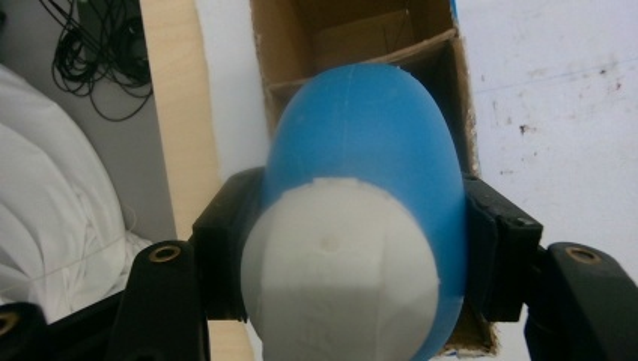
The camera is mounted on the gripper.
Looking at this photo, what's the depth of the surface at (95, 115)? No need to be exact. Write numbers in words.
One hundred fifteen centimetres
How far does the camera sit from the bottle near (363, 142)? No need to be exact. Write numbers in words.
Seven centimetres
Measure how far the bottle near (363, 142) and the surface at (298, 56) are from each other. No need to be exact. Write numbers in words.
Twenty centimetres
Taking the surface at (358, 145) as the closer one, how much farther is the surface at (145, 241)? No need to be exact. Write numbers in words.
One hundred four centimetres
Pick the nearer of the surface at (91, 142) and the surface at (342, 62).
The surface at (342, 62)
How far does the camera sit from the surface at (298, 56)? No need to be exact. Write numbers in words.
Twenty-five centimetres
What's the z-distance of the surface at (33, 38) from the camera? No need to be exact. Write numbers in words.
One hundred twenty centimetres
